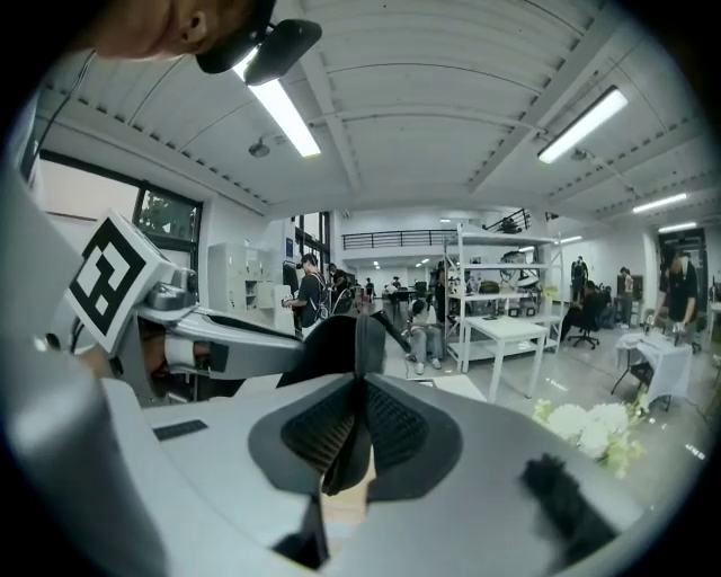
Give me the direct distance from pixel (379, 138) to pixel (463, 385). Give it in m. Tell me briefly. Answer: Roughly 2.34 meters in a straight line.
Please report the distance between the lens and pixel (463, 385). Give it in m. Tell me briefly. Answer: Pixel (463, 385) sits about 0.61 meters away.
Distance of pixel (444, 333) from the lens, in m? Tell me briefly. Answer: It's roughly 2.60 meters from the lens.
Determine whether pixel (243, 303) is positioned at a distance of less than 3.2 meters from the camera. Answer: yep
